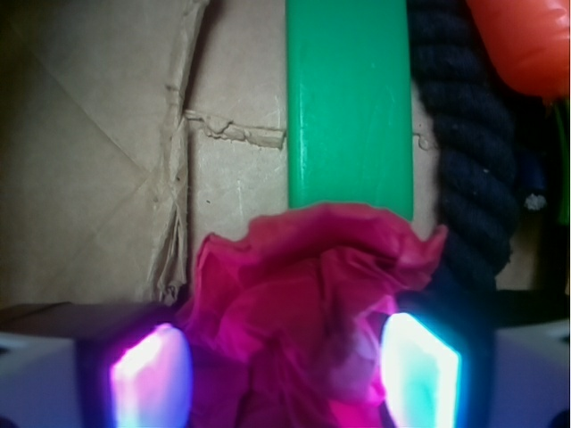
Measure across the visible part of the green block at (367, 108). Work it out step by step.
Real size ~ 2.9 cm
Endpoints: (288, 110), (411, 108)
Size in pixels = sqrt((411 - 288)**2 + (110 - 108)**2) = 123 px
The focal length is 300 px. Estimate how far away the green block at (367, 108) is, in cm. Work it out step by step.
Depth = focal length * real size / size in pixels = 300 * 2.9 / 123 = 7.1 cm
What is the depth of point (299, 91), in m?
0.070
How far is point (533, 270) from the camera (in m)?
0.081
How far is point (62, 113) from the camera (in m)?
0.082
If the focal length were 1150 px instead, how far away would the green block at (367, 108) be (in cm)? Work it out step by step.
Depth = focal length * real size / size in pixels = 1150 * 2.9 / 123 = 27.1 cm
